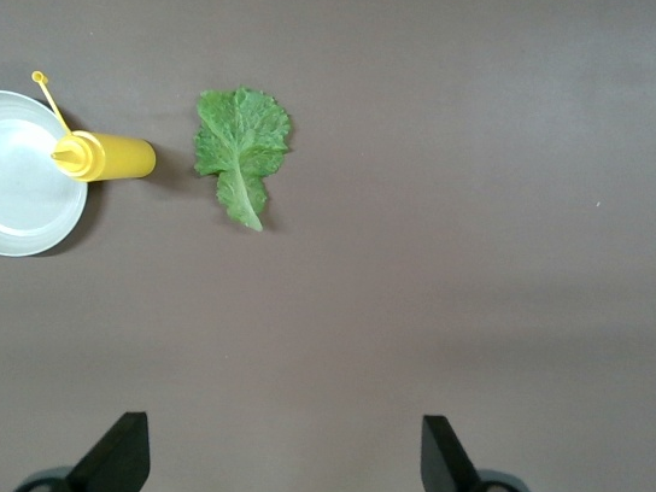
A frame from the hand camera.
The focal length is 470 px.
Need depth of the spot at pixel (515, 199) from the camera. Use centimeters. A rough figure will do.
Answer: 58cm.
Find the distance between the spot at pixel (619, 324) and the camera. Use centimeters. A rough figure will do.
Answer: 60cm.
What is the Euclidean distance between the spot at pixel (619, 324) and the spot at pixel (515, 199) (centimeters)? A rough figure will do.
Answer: 22cm.
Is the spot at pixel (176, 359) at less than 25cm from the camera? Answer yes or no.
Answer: No.
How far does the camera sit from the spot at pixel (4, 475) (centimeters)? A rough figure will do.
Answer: 64cm.
